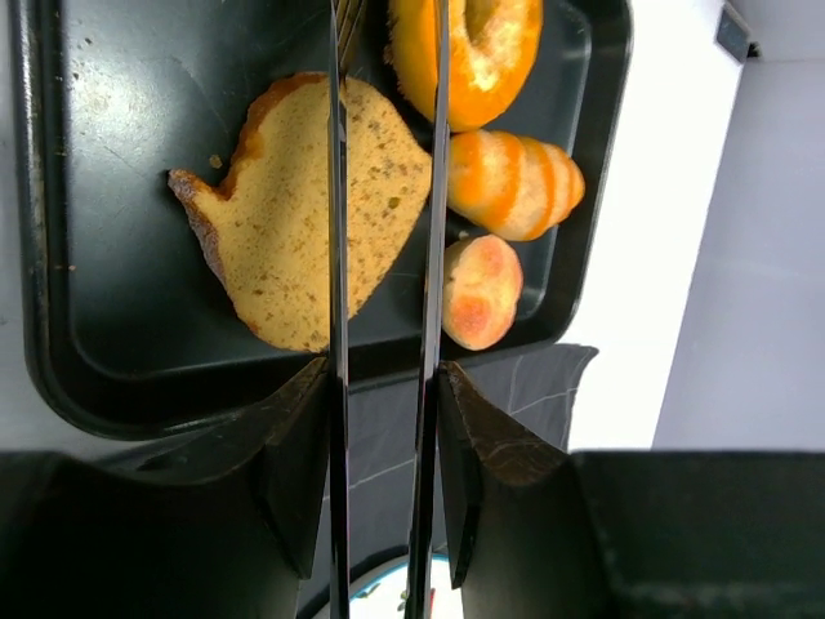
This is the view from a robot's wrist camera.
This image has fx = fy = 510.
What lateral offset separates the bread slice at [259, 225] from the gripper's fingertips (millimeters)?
48 millimeters to the left.
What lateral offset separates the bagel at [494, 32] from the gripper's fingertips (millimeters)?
46 millimeters to the right.
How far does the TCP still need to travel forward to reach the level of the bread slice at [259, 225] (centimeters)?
6.2 centimeters.
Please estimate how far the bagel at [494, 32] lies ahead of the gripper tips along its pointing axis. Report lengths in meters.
0.163 meters.
